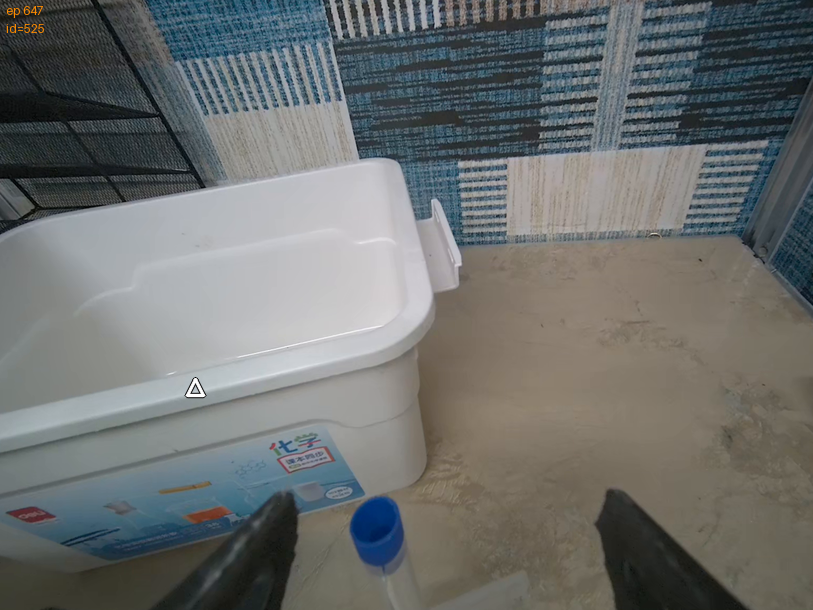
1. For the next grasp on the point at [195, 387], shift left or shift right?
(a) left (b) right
a
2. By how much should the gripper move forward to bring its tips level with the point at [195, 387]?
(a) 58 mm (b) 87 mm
a
